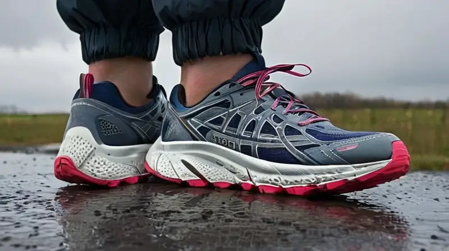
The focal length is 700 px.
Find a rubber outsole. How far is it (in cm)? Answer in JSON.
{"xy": [324, 188], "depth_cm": 73.1}
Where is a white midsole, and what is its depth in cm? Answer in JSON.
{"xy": [244, 166], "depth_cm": 78.3}
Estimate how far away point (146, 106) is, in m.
0.91
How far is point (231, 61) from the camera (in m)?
0.82
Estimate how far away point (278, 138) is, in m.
0.77
